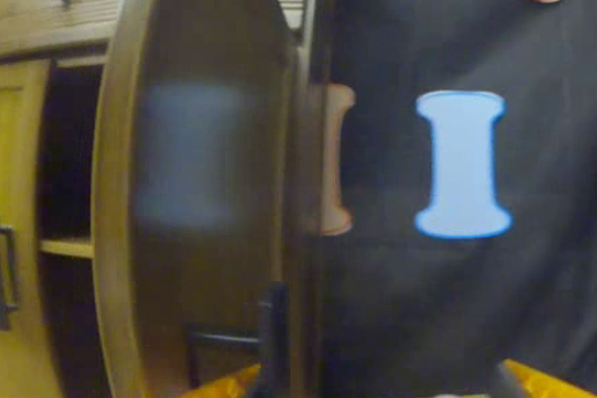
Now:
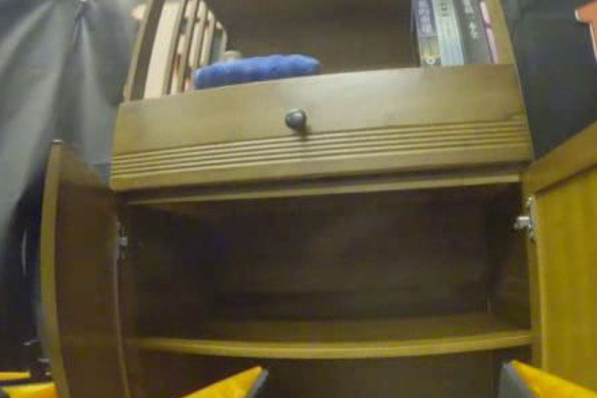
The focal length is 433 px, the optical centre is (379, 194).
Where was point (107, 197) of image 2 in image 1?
out of view
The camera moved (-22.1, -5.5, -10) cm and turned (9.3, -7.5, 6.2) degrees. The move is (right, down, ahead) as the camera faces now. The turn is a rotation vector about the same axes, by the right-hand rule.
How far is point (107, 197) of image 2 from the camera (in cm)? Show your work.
In image 1: out of view, so can't triangulate
Depth ≈ 47.2 cm
